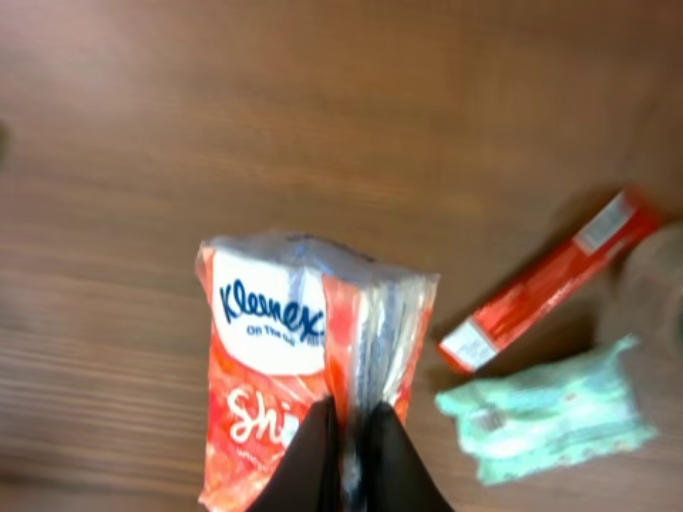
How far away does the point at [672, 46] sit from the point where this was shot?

I'd estimate 24.9 cm.

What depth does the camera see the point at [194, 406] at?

Approximately 34.0 cm.

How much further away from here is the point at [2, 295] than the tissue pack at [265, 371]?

Roughly 20.7 cm farther from the camera.

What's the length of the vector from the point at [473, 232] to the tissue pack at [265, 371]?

Looks like 20.9 cm.

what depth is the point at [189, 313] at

Estimated at 31.5 cm.

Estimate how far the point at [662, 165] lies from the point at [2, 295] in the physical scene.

About 43.4 cm, straight-line.

